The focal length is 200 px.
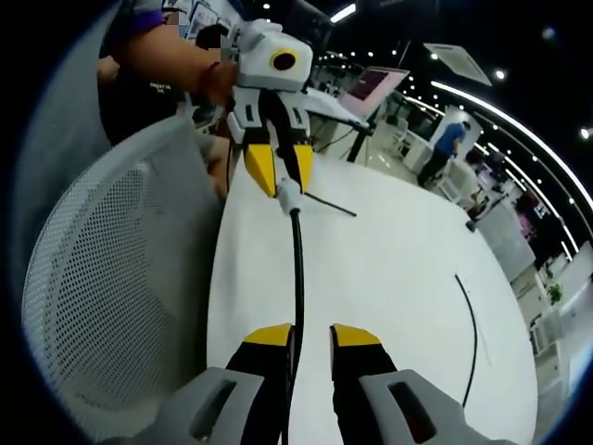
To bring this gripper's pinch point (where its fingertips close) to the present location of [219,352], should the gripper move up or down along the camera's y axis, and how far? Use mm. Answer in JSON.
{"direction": "down", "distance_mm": 72}

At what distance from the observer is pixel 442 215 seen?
2.184 ft

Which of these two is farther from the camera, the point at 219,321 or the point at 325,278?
the point at 325,278

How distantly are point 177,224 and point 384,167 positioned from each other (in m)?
3.501

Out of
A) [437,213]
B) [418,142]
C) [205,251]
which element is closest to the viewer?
[205,251]

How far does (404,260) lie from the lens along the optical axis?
381 mm

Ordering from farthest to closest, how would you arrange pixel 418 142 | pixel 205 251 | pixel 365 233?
pixel 418 142
pixel 365 233
pixel 205 251

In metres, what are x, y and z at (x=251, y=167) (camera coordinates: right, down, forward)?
(-0.046, -0.055, 0.158)

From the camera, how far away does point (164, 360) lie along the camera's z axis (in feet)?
0.429

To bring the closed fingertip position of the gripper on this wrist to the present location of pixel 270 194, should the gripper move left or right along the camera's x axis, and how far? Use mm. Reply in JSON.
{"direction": "left", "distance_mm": 33}

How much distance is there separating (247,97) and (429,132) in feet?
20.069

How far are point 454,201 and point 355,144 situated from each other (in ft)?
7.655

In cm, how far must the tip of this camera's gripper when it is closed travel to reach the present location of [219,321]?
13.4

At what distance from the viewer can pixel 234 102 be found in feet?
0.510

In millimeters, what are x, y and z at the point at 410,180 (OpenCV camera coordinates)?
(1929, -941, 3187)

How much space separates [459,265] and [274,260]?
54.7 centimetres

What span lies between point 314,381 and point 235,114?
29.5 cm

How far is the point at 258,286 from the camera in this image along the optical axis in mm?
246

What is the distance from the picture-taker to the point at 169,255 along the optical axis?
0.641 ft

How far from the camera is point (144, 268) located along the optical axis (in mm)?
152

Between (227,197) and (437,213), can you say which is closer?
(227,197)

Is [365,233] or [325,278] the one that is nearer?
[325,278]

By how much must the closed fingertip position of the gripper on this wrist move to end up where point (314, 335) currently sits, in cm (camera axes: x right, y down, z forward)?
(0.7, 6.9, 9.8)

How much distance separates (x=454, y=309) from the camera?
33.0 centimetres

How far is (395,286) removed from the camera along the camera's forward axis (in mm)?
322

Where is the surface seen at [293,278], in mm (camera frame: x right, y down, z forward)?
(-17, 67, 272)

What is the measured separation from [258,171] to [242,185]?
24.1cm
